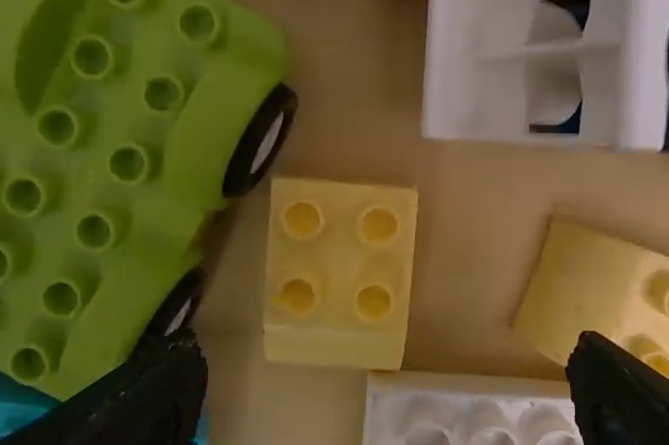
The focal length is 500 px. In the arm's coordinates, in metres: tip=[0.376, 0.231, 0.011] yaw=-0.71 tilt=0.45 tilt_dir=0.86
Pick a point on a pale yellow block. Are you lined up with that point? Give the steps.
Pale yellow block: pixel (340, 274)
Spot straight below the gripper: (385, 334)
Offset right in the image ≈ -0.010 m
Offset up in the image ≈ 0.014 m
Image right, in the arm's axes = (cos(yaw), sin(yaw)) = (cos(-0.71), sin(-0.71)) = (0.758, -0.652)
Image up, in the arm's axes = (-sin(yaw), cos(yaw)) = (0.652, 0.758)
Move = offset right * image right + offset up * image up = -0.010 * (0.758, -0.652) + 0.014 * (0.652, 0.758) = (0.002, 0.017) m
New position = tip + move = (0.376, 0.231) + (0.002, 0.017) = (0.378, 0.248) m
Length of the move = sqrt(0.002^2 + 0.017^2) = 0.017 m
Lined up (within 0.02 m)? 0.017 < 0.02, so yes
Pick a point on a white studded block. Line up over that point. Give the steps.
White studded block: pixel (474, 435)
Spot straight below the gripper: (385, 334)
Offset right in the image ≈ 0.021 m
Offset up in the image ≈ -0.028 m
Image right, in the arm's axes = (cos(yaw), sin(yaw)) = (cos(-0.71), sin(-0.71)) = (0.758, -0.652)
Image up, in the arm's axes = (-sin(yaw), cos(yaw)) = (0.652, 0.758)
Move = offset right * image right + offset up * image up = 0.021 * (0.758, -0.652) + (-0.028) * (0.652, 0.758) = (-0.002, -0.035) m
New position = tip + move = (0.376, 0.231) + (-0.002, -0.035) = (0.374, 0.196) m
Length of the move = sqrt((-0.002)^2 + (-0.035)^2) = 0.035 m
Lined up already (within 0.02 m)? 0.035 >= 0.02, so no
